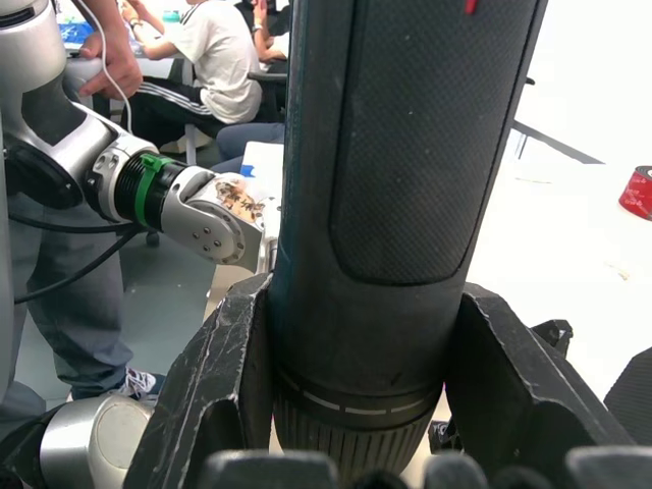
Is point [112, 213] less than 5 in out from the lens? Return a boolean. false
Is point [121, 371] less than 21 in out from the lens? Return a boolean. false
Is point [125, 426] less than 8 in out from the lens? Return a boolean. false
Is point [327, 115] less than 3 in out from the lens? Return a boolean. true
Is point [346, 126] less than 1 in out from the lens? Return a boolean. false
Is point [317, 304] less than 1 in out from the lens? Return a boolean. false
